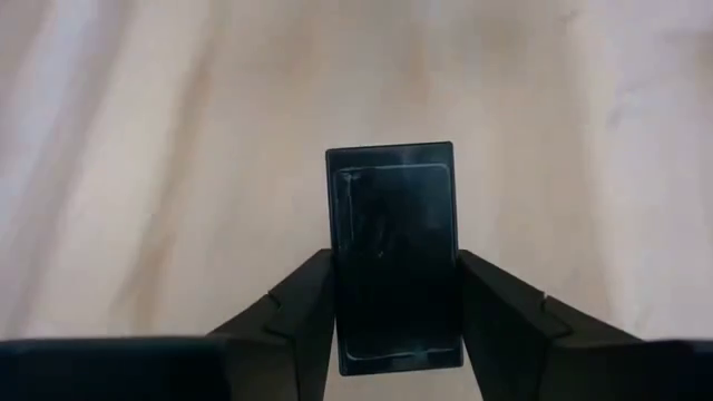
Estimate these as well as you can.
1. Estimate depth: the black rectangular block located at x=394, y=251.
Approximately 9.6 cm
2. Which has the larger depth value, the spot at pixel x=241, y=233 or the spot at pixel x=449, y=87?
The spot at pixel x=449, y=87
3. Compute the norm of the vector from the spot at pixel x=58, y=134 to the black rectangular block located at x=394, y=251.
Approximately 16.7 cm
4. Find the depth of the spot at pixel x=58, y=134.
Approximately 16.3 cm
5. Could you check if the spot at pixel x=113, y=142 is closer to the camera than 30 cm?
Yes
